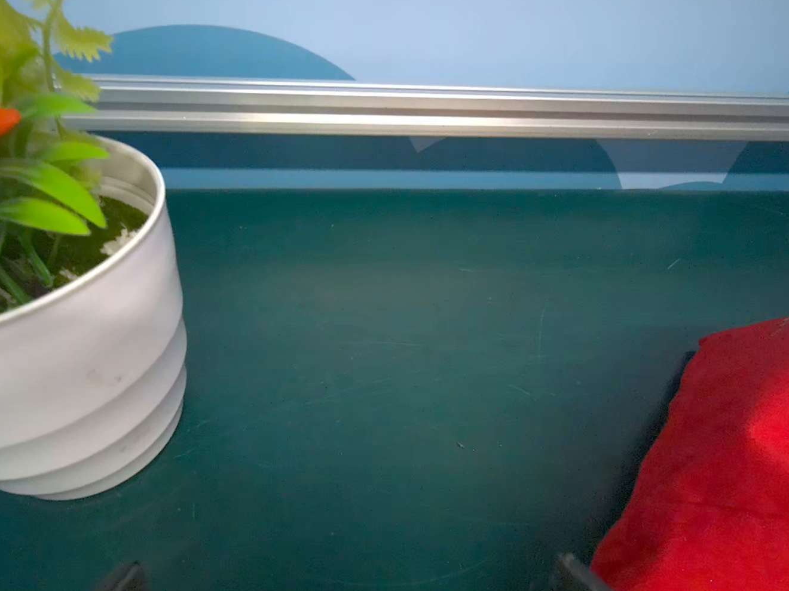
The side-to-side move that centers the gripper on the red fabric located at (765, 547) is 13 centimeters to the right.
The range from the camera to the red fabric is 12 centimeters.
